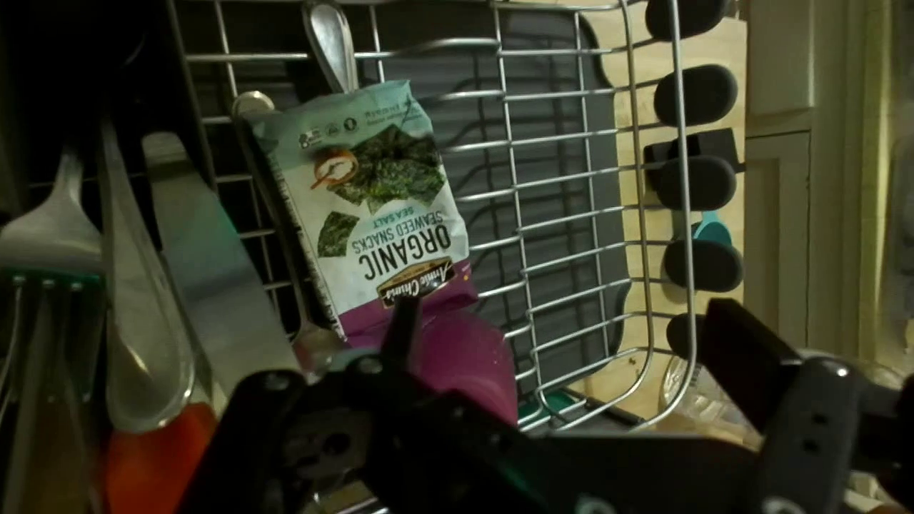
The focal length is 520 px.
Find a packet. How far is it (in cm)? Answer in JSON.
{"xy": [347, 145], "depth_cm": 26.3}
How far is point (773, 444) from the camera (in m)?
0.084
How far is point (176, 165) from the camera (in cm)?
17.8
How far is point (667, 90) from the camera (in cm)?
37.8
